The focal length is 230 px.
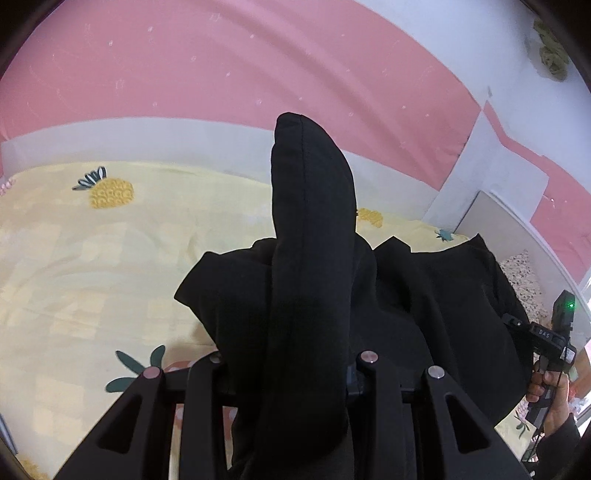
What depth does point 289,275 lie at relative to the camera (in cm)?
9.0

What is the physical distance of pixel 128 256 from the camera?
0.30 meters

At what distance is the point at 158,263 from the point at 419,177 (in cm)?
85.5

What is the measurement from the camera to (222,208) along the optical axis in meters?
0.47

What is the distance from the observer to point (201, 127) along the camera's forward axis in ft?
1.49

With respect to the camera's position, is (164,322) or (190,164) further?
(190,164)

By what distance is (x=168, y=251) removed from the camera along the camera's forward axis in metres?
0.34

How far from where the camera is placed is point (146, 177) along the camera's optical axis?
1.415ft

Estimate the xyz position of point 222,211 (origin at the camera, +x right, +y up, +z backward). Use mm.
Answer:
(-147, 88, -461)

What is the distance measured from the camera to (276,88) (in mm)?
438

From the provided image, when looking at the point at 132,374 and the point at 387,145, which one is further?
the point at 387,145

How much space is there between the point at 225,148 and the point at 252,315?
1.758ft

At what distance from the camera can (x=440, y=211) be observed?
34.29 inches

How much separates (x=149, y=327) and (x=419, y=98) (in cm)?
87.1

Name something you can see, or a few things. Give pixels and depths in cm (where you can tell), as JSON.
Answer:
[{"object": "black garment", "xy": [443, 295]}, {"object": "wall", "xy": [222, 74], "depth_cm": 38.0}]

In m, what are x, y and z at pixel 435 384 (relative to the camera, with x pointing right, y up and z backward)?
(0.052, -0.047, -0.060)

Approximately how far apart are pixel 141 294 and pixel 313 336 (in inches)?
11.83

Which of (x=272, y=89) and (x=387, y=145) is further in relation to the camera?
(x=387, y=145)
